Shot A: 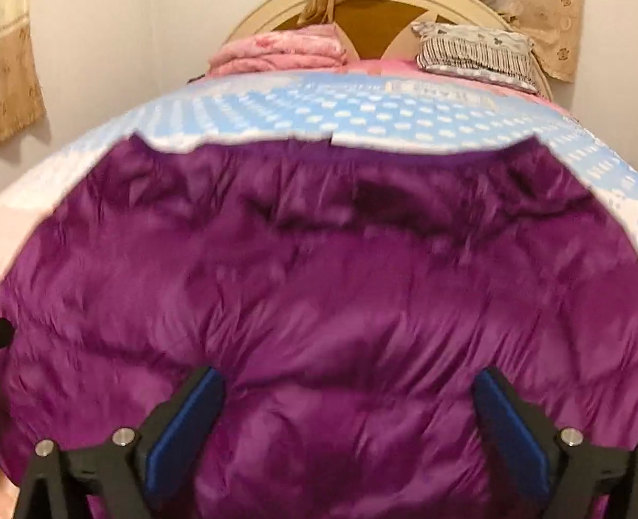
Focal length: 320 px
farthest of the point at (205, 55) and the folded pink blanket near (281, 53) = the point at (205, 55)
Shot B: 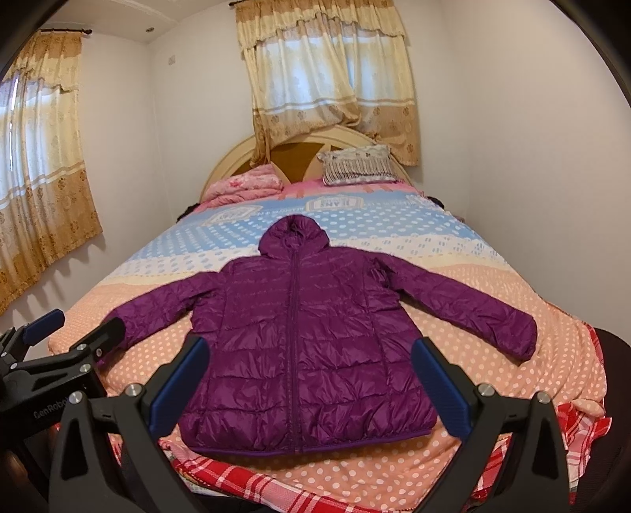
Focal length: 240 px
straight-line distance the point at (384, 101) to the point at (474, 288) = 74 inches
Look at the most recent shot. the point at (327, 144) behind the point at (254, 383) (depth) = 59 inches
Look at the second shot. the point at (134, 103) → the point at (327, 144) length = 80 inches
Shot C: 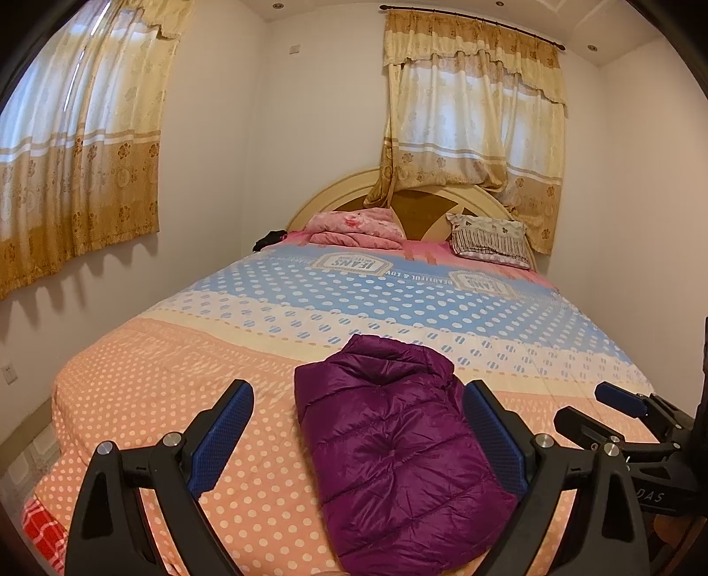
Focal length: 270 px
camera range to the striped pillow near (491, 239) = 62 inches
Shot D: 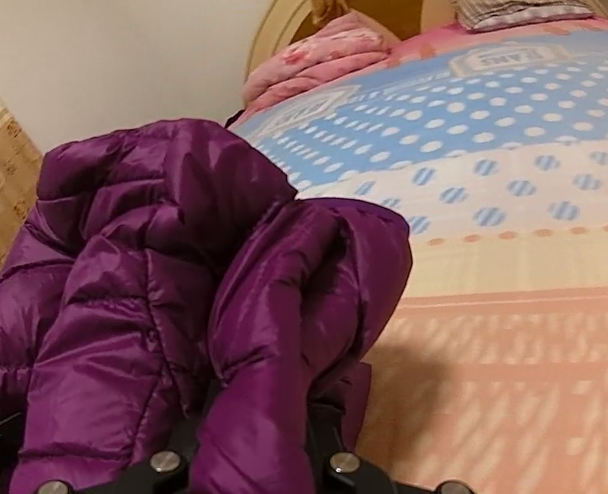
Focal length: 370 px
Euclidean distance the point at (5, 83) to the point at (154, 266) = 77 inches
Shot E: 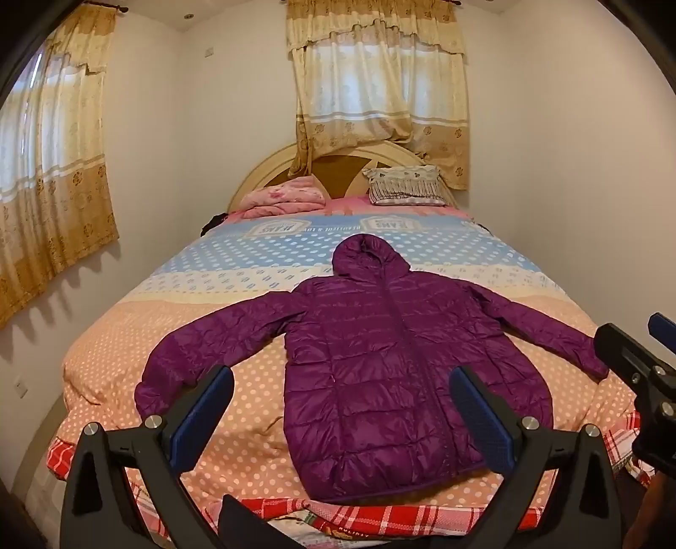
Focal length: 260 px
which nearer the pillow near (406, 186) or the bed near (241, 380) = the bed
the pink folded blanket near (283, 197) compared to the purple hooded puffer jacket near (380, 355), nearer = the purple hooded puffer jacket
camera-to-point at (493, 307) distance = 20 inches
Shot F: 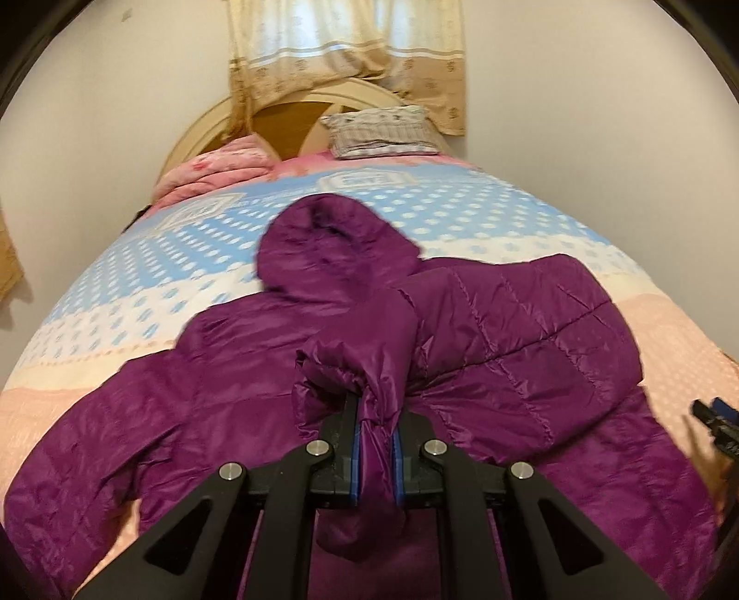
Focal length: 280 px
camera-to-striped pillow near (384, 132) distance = 49 inches
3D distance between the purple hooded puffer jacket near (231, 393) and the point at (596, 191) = 70 inches
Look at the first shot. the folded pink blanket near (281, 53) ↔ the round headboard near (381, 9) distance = 24 inches
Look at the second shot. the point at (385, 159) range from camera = 68 inches
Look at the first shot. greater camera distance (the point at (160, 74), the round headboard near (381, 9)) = the point at (160, 74)
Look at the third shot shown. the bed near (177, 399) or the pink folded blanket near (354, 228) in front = the bed
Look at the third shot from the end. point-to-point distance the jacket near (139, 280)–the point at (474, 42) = 46 inches
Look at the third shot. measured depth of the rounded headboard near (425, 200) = 70 inches
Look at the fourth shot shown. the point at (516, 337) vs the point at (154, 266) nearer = the point at (154, 266)
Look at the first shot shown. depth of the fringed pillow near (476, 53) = 43 inches
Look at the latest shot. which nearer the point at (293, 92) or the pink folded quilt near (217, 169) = the pink folded quilt near (217, 169)
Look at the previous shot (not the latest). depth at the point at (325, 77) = 60 inches
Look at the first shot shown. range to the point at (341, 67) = 45 inches
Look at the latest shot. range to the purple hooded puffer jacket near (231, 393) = 9 inches
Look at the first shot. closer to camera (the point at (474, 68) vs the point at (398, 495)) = the point at (398, 495)
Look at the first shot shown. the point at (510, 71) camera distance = 42 inches
